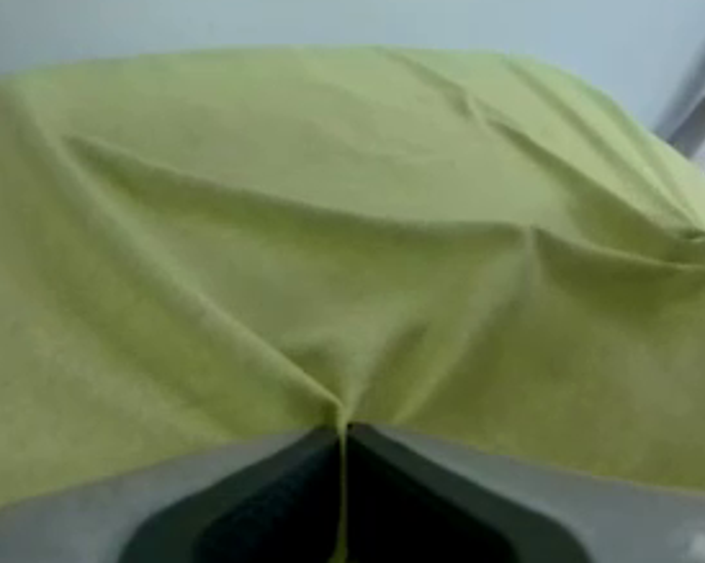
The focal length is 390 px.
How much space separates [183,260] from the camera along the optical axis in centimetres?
17.1

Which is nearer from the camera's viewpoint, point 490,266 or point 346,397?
point 346,397

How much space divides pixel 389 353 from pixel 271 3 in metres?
0.448

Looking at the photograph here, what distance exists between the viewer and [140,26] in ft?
1.137

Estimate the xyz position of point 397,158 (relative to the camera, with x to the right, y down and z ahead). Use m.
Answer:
(0.031, -0.085, 0.257)

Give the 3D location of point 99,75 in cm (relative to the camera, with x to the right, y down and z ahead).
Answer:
(-22.2, -17.6, 27.5)

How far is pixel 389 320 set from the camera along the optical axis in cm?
16.4

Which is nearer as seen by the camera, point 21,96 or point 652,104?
point 21,96

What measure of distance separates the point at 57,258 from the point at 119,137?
107 millimetres

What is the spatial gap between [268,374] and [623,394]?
16.3 centimetres

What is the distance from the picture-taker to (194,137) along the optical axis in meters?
0.233

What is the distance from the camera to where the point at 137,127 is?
9.05 inches

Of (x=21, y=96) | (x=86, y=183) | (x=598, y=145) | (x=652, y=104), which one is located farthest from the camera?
(x=652, y=104)

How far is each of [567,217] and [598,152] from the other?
0.150m

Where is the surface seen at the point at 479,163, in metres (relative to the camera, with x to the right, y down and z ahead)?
(0.096, -0.088, 0.275)

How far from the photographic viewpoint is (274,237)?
0.631ft

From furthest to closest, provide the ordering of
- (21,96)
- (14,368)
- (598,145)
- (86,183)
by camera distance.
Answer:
(598,145)
(21,96)
(86,183)
(14,368)

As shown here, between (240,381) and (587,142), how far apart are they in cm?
39.6

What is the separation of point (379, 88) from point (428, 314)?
25.8 centimetres

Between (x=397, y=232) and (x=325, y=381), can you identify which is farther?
(x=397, y=232)

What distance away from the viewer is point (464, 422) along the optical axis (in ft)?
0.491

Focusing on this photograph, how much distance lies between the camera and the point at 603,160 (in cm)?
33.0

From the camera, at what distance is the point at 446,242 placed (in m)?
0.207
